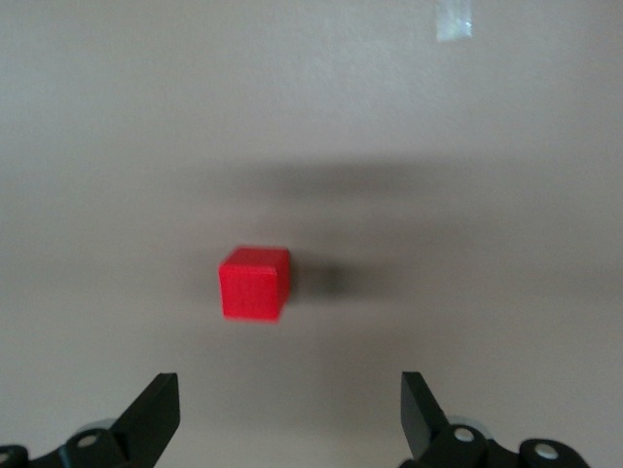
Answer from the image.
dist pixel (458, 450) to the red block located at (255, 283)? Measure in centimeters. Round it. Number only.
22
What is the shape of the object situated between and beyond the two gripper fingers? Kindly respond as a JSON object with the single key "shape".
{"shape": "cube"}
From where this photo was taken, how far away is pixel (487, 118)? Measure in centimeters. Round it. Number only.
29
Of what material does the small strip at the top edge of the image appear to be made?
Clear plastic, possibly adhesive tape
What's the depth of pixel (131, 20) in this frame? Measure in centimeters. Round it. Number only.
30
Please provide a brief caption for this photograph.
Red cube before an open gripper
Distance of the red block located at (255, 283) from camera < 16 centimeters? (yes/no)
No
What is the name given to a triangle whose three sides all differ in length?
A scalene triangle
